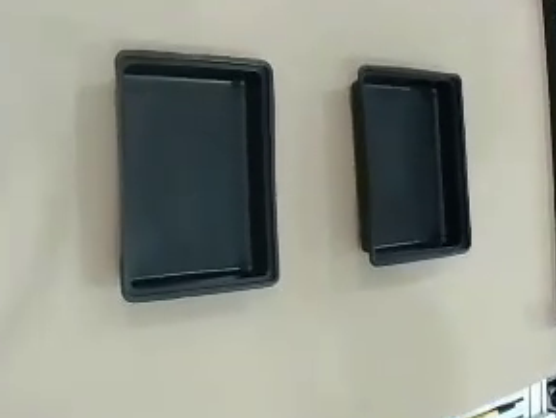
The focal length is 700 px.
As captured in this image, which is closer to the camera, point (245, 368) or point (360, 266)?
point (245, 368)

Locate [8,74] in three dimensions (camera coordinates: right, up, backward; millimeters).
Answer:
(-206, 103, -495)

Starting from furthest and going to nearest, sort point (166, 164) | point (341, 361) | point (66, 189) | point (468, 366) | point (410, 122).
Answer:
point (468, 366) → point (410, 122) → point (341, 361) → point (166, 164) → point (66, 189)

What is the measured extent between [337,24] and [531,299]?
0.417 meters

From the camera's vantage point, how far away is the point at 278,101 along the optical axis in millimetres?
620

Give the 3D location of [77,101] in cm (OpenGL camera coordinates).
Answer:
(-15.7, 8.5, -52.5)

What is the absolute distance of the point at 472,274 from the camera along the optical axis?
752mm

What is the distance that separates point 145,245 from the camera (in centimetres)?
55.3

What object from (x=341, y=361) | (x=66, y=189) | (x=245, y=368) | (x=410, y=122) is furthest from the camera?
(x=410, y=122)

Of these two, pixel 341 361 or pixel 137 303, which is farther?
pixel 341 361

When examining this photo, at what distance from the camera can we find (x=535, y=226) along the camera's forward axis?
31.92 inches

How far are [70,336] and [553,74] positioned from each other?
0.650 m

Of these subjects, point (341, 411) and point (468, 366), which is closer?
point (341, 411)

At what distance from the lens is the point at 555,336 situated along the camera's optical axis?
0.834m

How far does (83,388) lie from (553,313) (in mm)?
595

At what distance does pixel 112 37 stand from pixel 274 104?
14.7cm

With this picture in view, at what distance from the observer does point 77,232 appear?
527mm

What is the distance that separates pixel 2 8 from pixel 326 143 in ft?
1.034

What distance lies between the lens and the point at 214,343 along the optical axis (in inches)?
23.08

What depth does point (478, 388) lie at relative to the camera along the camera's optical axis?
0.761 meters

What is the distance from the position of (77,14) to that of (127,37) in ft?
0.151

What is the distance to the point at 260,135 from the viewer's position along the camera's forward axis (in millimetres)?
588

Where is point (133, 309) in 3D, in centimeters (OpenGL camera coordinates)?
(-11.8, -7.9, -55.0)
